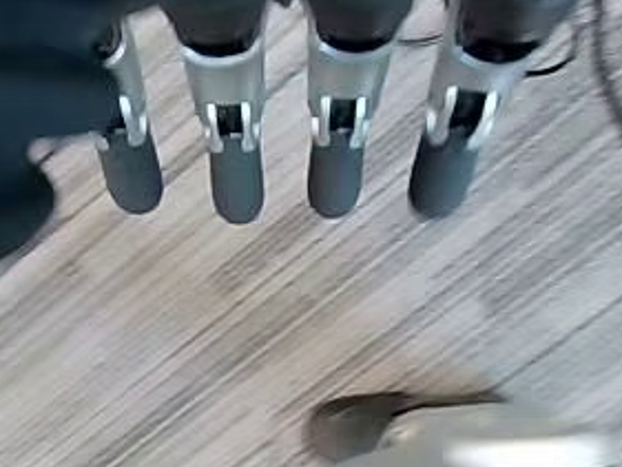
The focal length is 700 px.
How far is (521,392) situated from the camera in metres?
0.562

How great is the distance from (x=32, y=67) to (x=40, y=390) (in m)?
0.544

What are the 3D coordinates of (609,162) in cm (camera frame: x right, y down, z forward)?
(22.4, -5.1, 57.3)

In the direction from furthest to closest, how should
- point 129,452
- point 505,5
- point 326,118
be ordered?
point 129,452, point 326,118, point 505,5

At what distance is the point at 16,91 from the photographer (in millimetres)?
63

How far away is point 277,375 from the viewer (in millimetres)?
558

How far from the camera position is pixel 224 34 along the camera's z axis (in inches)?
5.69

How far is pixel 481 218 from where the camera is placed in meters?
0.571

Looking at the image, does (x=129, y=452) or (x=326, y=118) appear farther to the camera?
(x=129, y=452)

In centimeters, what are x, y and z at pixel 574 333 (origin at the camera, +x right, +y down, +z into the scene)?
(20.3, 7.9, 56.4)

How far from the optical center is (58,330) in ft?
1.818

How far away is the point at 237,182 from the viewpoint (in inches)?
7.48

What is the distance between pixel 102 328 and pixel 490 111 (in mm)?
454

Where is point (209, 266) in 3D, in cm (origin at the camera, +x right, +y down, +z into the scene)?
(-8.3, 2.7, 56.4)

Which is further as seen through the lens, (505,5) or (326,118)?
(326,118)

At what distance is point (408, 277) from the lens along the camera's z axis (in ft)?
1.861

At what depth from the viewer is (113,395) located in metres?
0.547

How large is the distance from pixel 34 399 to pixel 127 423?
8.2 centimetres

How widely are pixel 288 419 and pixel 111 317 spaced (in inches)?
6.61

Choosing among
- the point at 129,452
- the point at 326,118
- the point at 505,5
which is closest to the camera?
the point at 505,5

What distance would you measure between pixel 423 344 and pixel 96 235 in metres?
0.280

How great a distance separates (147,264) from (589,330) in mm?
352
